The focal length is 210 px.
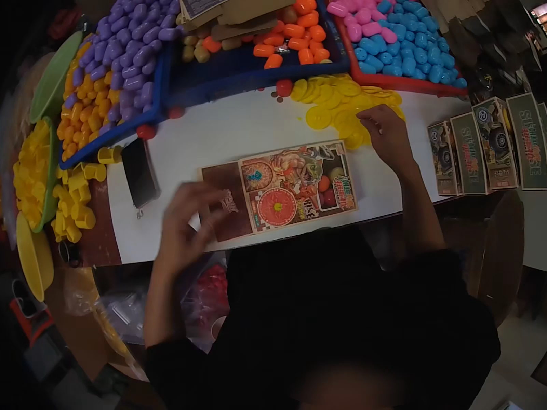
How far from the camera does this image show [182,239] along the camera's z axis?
243mm

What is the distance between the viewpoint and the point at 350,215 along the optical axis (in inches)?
16.55

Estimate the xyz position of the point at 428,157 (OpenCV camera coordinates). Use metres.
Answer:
(0.381, -0.123, 0.409)

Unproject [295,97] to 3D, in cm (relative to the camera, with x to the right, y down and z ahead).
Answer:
(3.8, -22.0, 38.8)

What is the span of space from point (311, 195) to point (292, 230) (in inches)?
4.07

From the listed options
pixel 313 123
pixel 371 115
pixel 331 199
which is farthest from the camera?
pixel 313 123

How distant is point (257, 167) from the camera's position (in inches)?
13.37

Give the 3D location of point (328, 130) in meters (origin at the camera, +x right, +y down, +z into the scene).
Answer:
(0.116, -0.162, 0.425)

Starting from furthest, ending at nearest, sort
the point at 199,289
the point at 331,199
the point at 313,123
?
the point at 199,289
the point at 313,123
the point at 331,199

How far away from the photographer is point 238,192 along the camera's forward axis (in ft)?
1.11

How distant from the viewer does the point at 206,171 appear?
32.0 centimetres

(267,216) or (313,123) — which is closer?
(267,216)

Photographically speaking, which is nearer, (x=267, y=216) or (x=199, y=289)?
(x=267, y=216)

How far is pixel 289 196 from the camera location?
34.2 centimetres

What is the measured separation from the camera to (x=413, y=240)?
1.019ft

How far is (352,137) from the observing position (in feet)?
1.31

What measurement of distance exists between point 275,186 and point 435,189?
402mm

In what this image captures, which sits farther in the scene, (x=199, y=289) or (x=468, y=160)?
(x=199, y=289)

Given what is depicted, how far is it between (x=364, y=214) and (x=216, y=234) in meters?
0.30

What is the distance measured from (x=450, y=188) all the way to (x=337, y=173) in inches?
11.74

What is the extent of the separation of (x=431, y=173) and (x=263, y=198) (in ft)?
1.37

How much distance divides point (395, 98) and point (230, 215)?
0.44m

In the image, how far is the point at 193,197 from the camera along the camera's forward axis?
240mm
